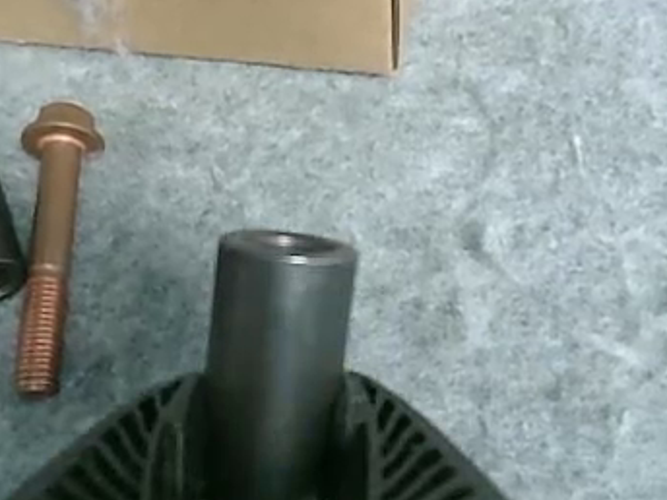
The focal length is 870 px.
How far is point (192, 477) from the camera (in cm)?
11.4
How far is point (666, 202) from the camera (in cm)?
20.9
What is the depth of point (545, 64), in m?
0.235
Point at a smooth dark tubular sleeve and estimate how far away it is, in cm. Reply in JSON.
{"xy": [282, 330], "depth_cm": 11.6}
